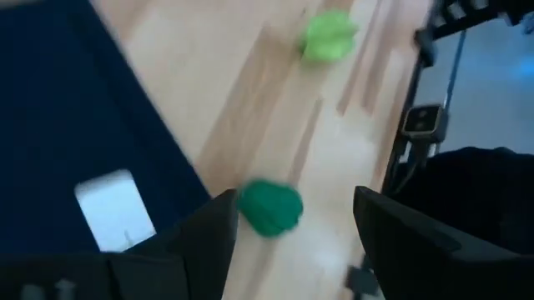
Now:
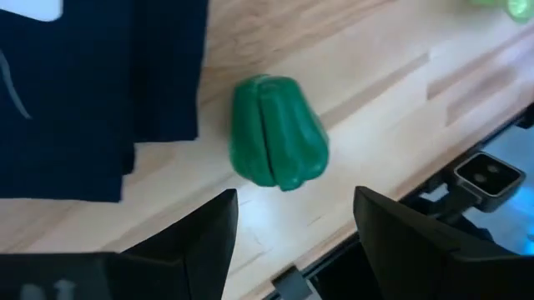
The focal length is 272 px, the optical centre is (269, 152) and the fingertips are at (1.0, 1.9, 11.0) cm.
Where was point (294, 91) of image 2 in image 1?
[263, 184]
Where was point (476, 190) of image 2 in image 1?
[422, 134]
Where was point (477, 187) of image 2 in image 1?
[422, 132]
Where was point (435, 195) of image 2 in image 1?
[406, 154]
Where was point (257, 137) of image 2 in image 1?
[259, 217]
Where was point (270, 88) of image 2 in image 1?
[250, 192]
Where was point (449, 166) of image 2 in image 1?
[398, 130]
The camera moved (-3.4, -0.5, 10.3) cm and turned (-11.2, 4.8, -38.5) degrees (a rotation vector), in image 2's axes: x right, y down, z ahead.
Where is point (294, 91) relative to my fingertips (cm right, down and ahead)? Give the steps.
Same point in image 1: (263, 184)
Lens distortion: small
Without the rotation = (263, 184) rotated by (11.2, -4.8, 38.5) degrees = (240, 116)
Shift in x = 240 - 294 = -54 px
Pixels from centre = 240 - 269 = -29 px
Depth = (focal length * move right - pixels from centre * move ahead) / shift = (272 * (-3.4) - (-29) * 10.3) / (-54) = (-924.8 - (-298.7)) / (-54) = -626.1 / (-54) = 11.6 cm
Right of the camera = (x - centre x) * depth / focal length = (294 - 269) * 11.6 / 272 = 1.1 cm
Down from the camera = (y - centre y) * depth / focal length = (91 - 152) * 11.6 / 272 = -2.6 cm
From the fingertips = (right, down, depth) - fingertips = (1.1, -2.6, 11.6) - (1.0, 1.9, 11.0) = (0.1, -4.5, 0.6) cm
Between the fingers? no
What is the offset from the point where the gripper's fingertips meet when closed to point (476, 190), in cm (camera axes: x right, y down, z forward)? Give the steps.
Same point in image 1: (422, 134)
Lens distortion: small
Without the rotation = (422, 134) rotated by (11.2, -4.8, 38.5) degrees = (390, 174)
Shift in x = 390 - 476 = -86 px
Pixels from centre = 390 - 269 = 121 px
Depth = (focal length * move right - pixels from centre * move ahead) / shift = (272 * (-3.4) - 121 * 10.3) / (-86) = (-924.8 - 1246.3) / (-86) = -2171.1 / (-86) = 25.2 cm
Right of the camera: about 19.4 cm
Down from the camera: about 3.6 cm
From the fingertips = (right, down, depth) - fingertips = (19.4, 3.6, 25.2) - (1.0, 1.9, 11.0) = (18.4, 1.7, 14.2) cm
Between the fingers? no
